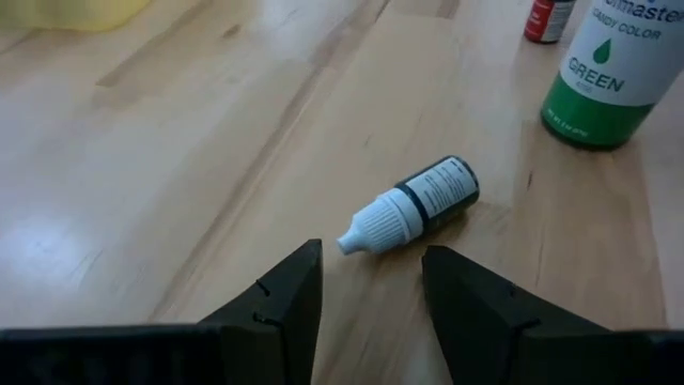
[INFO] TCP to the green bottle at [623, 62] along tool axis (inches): 0.7
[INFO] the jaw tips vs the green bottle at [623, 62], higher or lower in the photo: lower
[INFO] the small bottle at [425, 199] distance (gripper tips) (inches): 0.9
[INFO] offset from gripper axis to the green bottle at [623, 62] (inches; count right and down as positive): 3.0, -2.3
